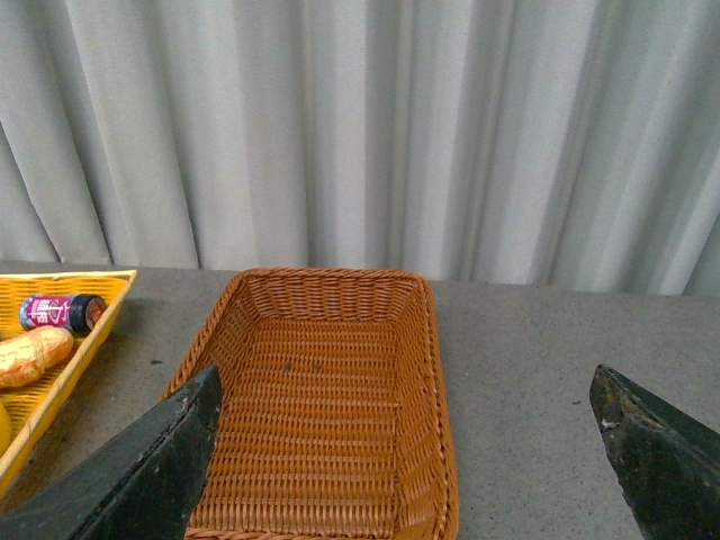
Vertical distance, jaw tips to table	27.9 centimetres
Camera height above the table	34.8 centimetres
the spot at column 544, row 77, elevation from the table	29.4 centimetres
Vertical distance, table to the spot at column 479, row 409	0.0 centimetres
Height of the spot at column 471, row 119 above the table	23.9 centimetres
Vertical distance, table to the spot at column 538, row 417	0.0 centimetres
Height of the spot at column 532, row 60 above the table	31.1 centimetres
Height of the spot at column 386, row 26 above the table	34.6 centimetres
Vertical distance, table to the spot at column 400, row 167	16.8 centimetres
